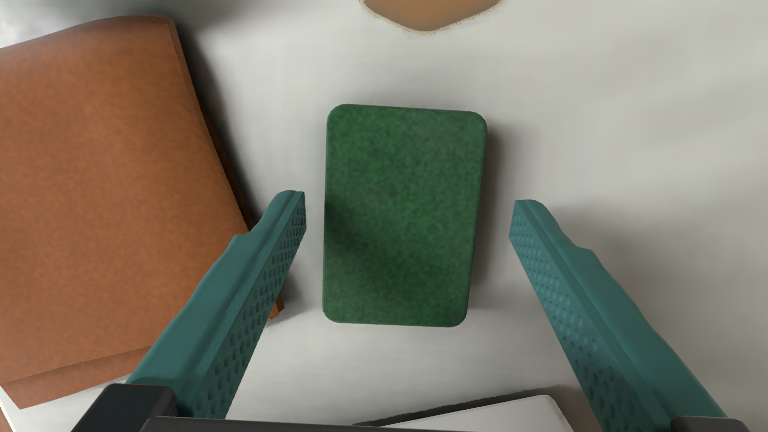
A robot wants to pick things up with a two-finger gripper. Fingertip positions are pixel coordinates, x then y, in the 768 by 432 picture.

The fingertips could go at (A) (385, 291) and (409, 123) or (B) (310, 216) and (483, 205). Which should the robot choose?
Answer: B

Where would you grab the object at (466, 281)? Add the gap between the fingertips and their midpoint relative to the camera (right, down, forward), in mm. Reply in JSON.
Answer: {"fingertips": [[305, 205], [488, 214]], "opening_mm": 87, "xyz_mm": [6, -3, 201]}

